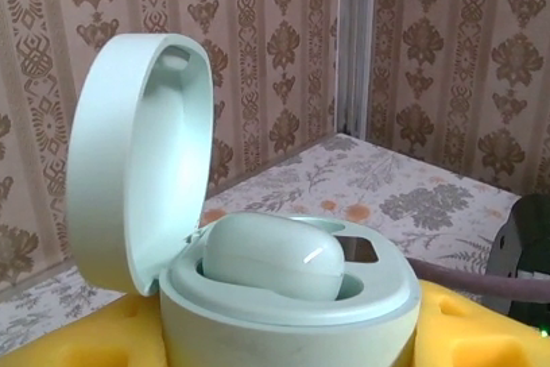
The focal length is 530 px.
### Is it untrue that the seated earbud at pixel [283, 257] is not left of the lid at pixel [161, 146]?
no

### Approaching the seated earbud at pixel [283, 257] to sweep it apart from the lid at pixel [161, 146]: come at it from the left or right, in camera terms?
left

